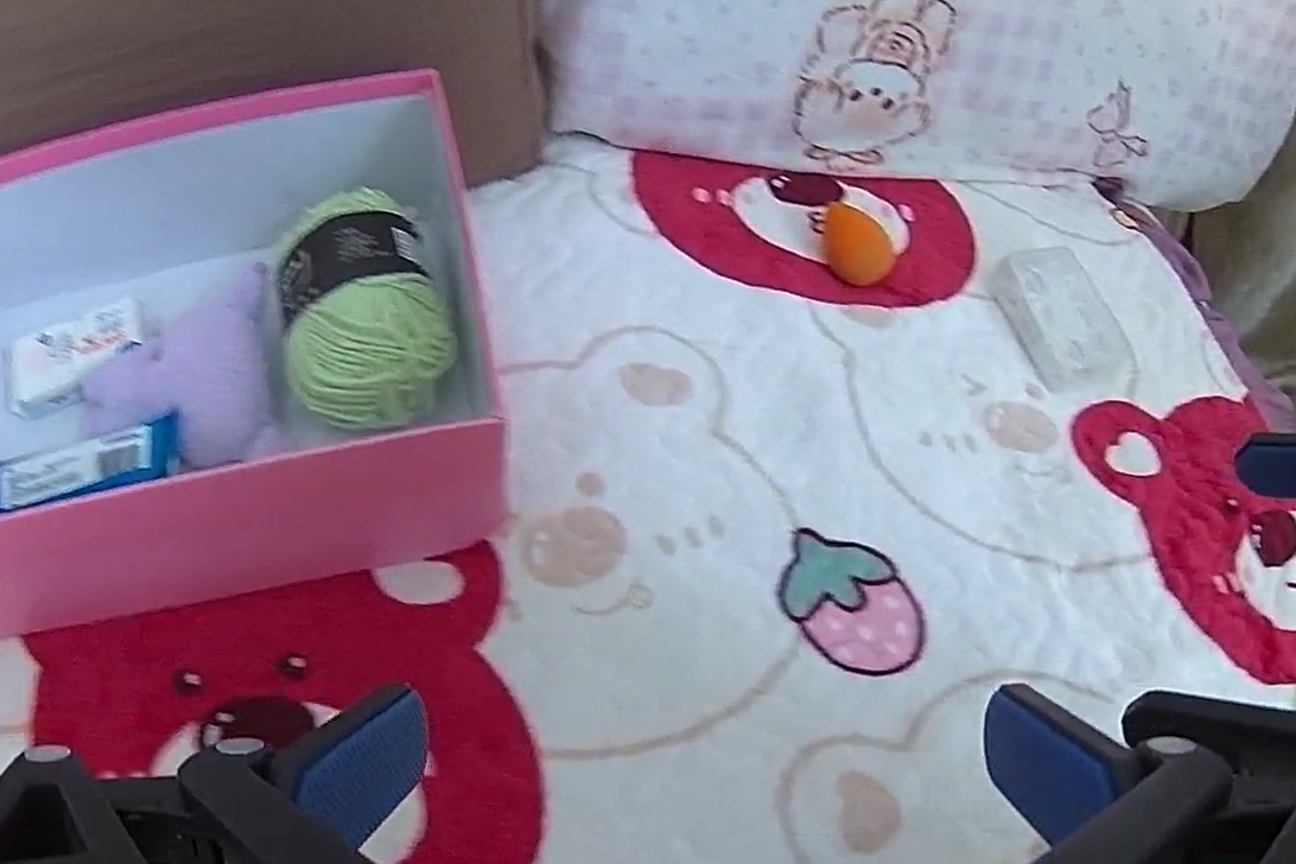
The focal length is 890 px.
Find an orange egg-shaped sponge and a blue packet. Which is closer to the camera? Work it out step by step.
Orange egg-shaped sponge: pixel (858, 242), depth: about 49.6 cm
Blue packet: pixel (72, 474), depth: about 32.9 cm
Comparison: 32.9 < 49.6
Answer: blue packet
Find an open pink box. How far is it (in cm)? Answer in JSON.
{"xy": [215, 563], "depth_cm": 32.2}
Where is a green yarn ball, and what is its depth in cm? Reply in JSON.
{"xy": [363, 337], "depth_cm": 34.7}
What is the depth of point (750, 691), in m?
0.380
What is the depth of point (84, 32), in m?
0.303
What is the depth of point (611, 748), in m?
0.356
